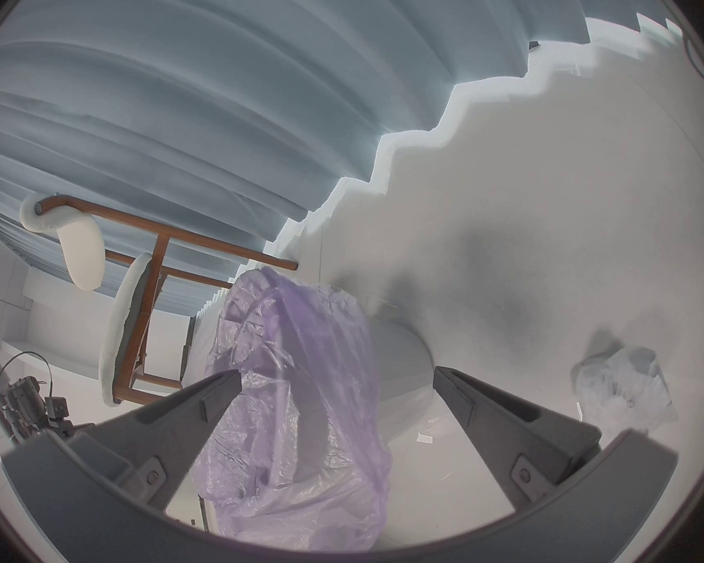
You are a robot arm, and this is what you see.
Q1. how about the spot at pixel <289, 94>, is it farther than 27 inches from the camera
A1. No

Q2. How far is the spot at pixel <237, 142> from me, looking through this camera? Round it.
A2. It's roughly 14 inches from the lens.

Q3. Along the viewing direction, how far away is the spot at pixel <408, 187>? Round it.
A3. That's 15 inches.

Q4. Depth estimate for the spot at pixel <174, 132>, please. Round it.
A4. That's 11 inches.

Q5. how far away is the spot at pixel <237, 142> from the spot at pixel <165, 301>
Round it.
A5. Around 96 inches, point to point.

